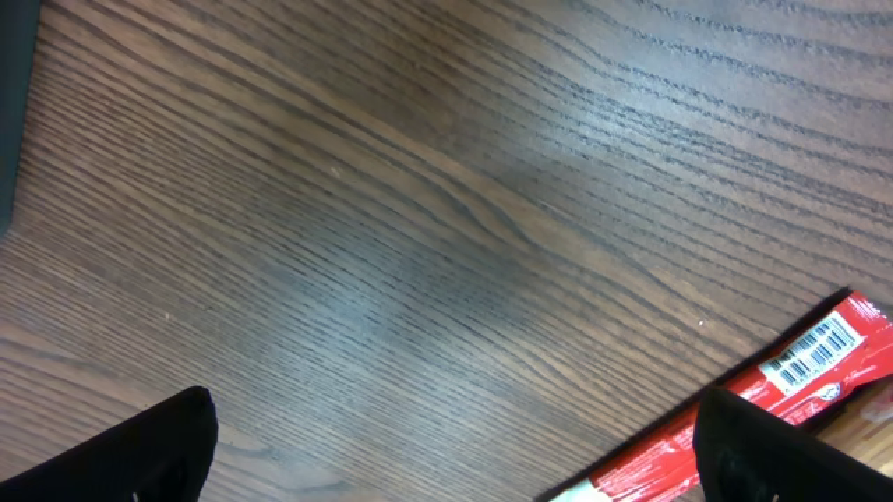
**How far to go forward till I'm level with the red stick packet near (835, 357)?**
0.062 m.

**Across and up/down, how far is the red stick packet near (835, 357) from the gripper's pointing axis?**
Right: 0.144 m and down: 0.036 m.

